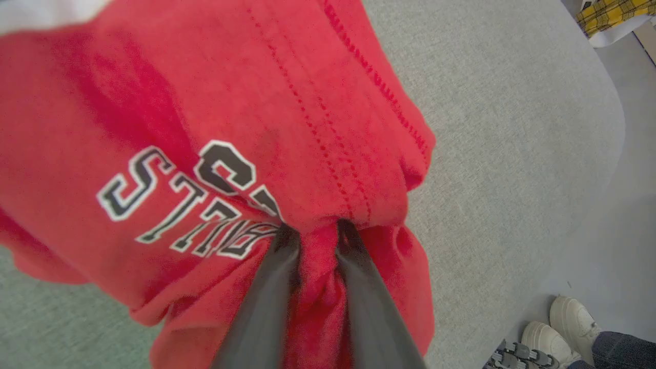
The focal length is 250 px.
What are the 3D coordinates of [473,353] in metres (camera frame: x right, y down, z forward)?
(0.104, 0.113, 0.174)

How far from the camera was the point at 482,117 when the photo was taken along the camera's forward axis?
203mm

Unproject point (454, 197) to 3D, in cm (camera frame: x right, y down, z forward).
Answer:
(8.9, 0.1, 17.5)

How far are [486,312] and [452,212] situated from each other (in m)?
0.081

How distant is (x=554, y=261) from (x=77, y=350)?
0.335 m

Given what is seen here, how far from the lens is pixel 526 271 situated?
0.209 m

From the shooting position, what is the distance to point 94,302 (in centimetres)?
8.8

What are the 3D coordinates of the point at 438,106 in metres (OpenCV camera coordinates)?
(0.081, -0.065, 0.182)

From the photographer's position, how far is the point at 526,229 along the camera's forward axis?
0.214 metres

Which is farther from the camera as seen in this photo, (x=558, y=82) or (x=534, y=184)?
(x=558, y=82)

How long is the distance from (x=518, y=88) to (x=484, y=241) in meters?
0.161

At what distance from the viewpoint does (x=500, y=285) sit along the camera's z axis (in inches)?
7.55

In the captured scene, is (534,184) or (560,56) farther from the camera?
(560,56)

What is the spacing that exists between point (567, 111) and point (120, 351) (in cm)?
41.3

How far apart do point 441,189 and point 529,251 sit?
119mm

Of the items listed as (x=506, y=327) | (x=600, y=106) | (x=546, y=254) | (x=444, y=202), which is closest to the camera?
(x=444, y=202)

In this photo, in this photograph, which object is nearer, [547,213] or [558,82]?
[547,213]

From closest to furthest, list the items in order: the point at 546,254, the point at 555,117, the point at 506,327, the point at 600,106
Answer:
the point at 506,327
the point at 546,254
the point at 555,117
the point at 600,106

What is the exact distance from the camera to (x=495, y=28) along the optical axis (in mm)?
245

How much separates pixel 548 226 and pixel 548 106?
0.418 feet

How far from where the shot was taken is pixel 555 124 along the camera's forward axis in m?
0.255

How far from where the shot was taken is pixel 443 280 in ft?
0.533

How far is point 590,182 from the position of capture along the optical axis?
0.877ft
